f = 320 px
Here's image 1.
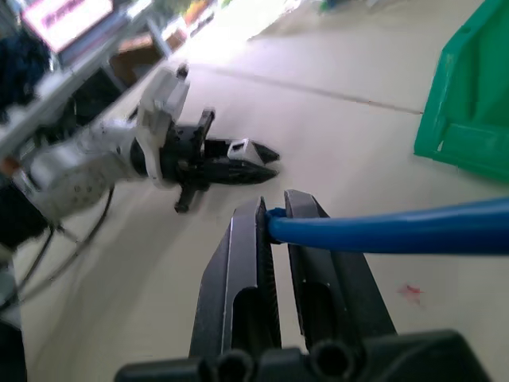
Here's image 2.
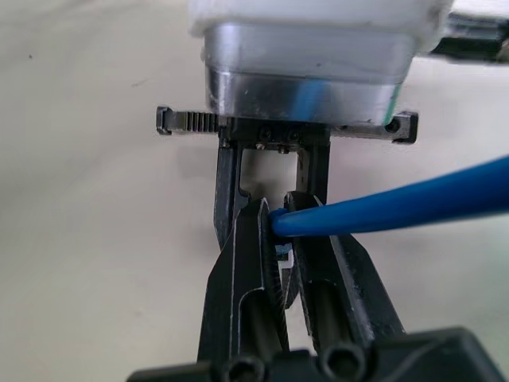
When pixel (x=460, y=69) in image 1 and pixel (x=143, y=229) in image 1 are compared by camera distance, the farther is pixel (x=143, y=229) in image 1.
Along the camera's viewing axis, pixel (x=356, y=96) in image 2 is 3 inches out.
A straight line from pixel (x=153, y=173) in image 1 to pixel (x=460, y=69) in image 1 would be 10 inches long.
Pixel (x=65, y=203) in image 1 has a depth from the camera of 12 inches.
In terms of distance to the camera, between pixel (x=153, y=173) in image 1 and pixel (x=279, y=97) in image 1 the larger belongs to pixel (x=279, y=97) in image 1.
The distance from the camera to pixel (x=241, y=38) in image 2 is 3 inches.
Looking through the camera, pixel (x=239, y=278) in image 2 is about 3 inches away.
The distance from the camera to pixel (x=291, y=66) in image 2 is 3 inches.
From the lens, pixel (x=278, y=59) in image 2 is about 3 inches away.
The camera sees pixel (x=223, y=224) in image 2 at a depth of 5 inches.
